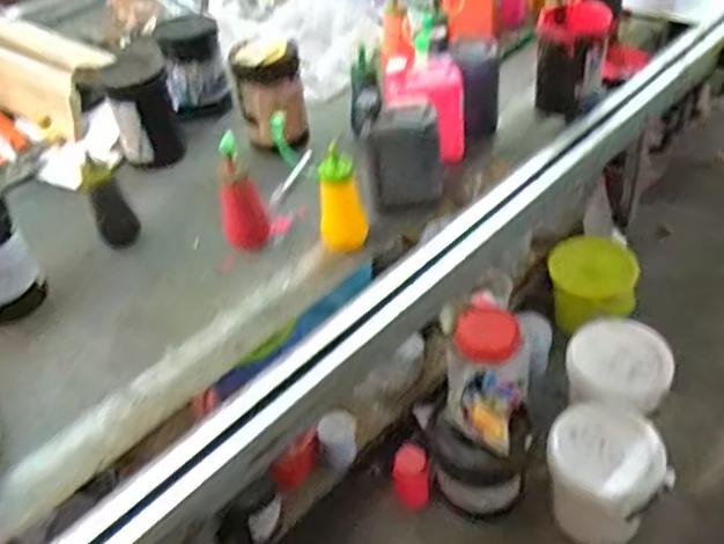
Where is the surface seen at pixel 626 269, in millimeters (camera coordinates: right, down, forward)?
(600, -7, 1633)

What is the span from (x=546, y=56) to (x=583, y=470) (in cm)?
75.3

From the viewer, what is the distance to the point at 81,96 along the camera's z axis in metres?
1.22

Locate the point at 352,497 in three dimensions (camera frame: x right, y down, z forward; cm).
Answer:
(-2.1, 47.1, 150.6)

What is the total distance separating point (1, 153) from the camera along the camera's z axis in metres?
1.28

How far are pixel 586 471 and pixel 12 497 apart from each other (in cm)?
99.1

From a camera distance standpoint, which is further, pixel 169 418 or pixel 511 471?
pixel 511 471

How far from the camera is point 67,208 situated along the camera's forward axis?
42.83 inches

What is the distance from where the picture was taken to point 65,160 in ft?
4.01

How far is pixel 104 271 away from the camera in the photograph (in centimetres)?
99.1

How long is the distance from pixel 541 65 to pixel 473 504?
0.86 m

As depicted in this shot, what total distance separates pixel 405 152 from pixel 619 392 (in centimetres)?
81.6

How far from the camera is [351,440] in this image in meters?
1.43

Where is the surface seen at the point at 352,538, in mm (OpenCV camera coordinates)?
(-20, 540, 1456)

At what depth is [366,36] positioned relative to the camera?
1.30 m

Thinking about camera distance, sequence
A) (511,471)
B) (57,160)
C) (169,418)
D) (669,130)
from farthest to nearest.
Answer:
(669,130), (511,471), (57,160), (169,418)

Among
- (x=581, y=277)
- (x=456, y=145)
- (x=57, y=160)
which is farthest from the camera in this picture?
(x=581, y=277)

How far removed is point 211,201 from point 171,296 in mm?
177

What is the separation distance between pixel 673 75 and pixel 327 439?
88.7 centimetres

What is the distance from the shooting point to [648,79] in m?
1.15

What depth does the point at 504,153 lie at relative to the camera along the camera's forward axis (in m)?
1.13

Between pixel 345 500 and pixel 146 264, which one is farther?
pixel 345 500

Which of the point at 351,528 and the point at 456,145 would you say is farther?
the point at 351,528
